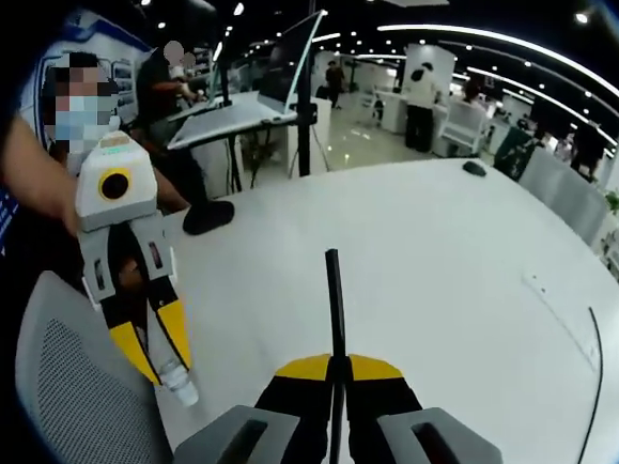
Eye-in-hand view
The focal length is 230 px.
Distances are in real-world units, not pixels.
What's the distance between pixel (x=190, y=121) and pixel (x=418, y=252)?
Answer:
25.6 in.
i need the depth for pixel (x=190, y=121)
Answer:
20.5 in.
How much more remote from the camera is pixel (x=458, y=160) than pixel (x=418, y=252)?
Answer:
15.1 in.
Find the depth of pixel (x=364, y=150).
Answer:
111.3 in.
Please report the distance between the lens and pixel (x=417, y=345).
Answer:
8.2 in.
